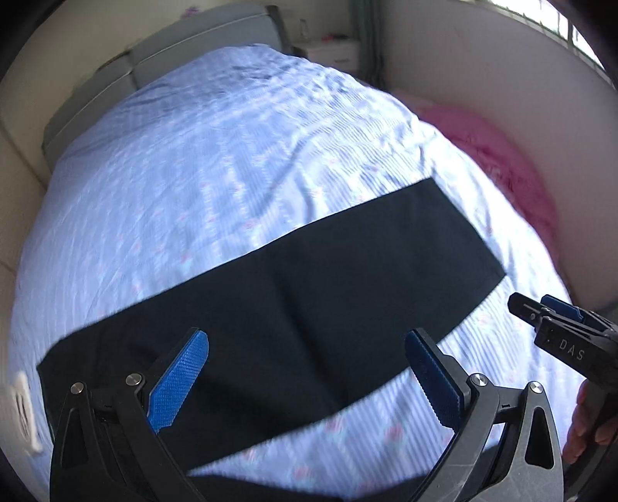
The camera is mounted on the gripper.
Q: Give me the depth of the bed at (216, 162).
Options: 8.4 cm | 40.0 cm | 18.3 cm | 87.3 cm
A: 40.0 cm
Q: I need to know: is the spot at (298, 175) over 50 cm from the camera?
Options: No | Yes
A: No
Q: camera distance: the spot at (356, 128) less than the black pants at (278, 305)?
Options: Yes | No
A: No
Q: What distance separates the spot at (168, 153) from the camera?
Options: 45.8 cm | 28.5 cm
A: 45.8 cm
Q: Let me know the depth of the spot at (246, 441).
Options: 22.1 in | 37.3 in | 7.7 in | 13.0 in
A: 7.7 in
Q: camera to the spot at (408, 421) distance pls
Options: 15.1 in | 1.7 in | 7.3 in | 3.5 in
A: 7.3 in
